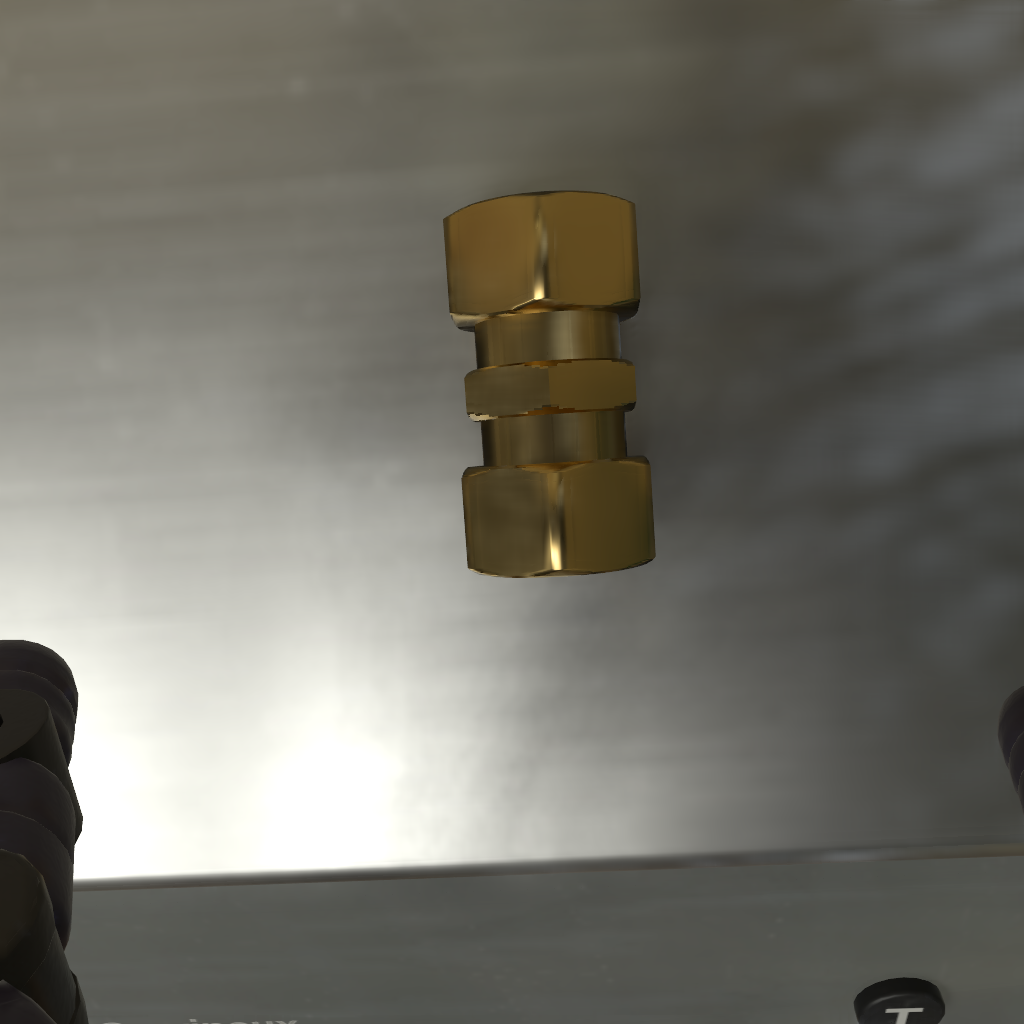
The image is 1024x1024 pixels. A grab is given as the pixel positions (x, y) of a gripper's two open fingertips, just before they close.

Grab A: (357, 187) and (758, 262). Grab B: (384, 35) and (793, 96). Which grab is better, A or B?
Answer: A

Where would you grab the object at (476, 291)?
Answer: [[394, 405], [711, 380]]

